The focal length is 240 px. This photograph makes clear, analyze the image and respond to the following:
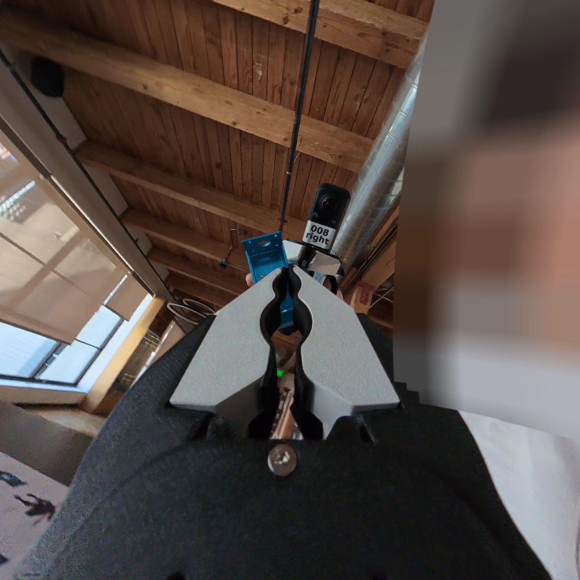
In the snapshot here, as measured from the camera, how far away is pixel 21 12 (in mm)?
2126

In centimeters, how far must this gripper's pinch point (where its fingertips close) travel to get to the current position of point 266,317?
6.2

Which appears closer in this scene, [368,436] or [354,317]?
[368,436]

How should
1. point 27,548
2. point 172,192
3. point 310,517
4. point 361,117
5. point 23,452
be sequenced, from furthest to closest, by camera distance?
point 172,192
point 361,117
point 23,452
point 27,548
point 310,517

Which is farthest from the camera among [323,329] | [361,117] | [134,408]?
[361,117]

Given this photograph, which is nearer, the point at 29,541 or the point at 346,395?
the point at 346,395

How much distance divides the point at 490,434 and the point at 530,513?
62 mm

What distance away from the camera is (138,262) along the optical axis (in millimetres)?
4882

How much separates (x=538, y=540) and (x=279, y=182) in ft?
9.751

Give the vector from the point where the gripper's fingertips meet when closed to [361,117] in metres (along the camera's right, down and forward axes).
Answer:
(0.580, -1.381, 1.814)

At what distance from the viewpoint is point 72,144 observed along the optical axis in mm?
3066

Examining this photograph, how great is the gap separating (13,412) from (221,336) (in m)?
0.671

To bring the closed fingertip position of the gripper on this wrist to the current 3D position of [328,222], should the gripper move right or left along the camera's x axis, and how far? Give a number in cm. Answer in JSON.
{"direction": "right", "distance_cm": 5.1}

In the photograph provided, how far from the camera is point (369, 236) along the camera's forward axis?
2117mm

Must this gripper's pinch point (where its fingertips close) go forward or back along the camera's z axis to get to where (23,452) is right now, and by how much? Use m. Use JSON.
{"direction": "forward", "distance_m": 0.192}

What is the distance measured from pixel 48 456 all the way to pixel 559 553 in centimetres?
57.6

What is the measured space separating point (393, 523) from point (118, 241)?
5262 millimetres

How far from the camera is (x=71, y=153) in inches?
104.39

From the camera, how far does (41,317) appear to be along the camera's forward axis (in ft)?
11.969

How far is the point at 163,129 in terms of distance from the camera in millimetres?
2678

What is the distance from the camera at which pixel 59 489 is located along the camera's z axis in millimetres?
295

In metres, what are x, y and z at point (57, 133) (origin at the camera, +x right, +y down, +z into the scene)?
(-2.342, -1.577, 2.455)

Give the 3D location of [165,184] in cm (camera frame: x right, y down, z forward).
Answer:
(-158.5, -135.0, 310.2)

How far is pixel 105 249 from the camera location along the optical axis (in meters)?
4.267

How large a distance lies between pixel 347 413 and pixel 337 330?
0.030 metres

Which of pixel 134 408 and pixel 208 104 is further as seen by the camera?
pixel 208 104

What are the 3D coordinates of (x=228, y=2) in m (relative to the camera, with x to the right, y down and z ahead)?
(-0.360, -1.683, 1.424)
